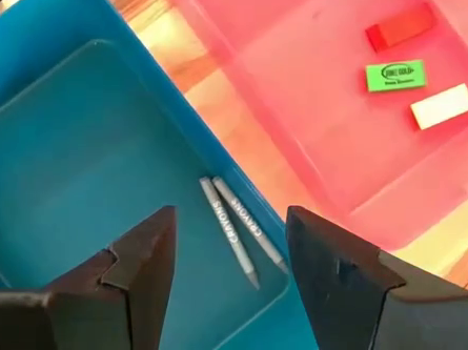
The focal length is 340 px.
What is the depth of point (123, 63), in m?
0.26
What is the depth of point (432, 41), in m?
0.26
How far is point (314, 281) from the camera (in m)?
0.09
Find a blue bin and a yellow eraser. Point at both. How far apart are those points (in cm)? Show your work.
Blue bin: at (43, 139), depth ≈ 25.1 cm
Yellow eraser: at (443, 106), depth ≈ 25.3 cm
Gap in the image plane ≈ 29.9 cm
Depth gap = 25.3 - 25.1 = 0.2 cm
Distance = sqrt(gap in the image plane^2 + depth gap^2) = sqrt(29.9^2 + 0.2^2) = 29.9 cm
